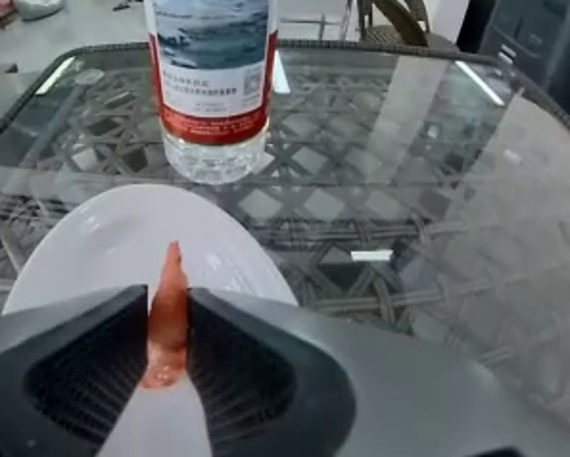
Q1. For this image, determine the depth of the spot at (279,143). Round it.
A1. 20 centimetres

Q2. For this image, determine the depth of the spot at (45,198). Round it.
A2. 14 centimetres

Q3. For this image, determine the depth of the spot at (317,237). Round it.
A3. 17 centimetres

Q4. For this image, determine the depth of the spot at (417,229). Round it.
A4. 19 centimetres

Q5. For this image, determine the depth of the spot at (141,83). Round it.
A5. 22 centimetres

Q6. For this image, determine the depth of the spot at (192,118). Round it.
A6. 12 centimetres

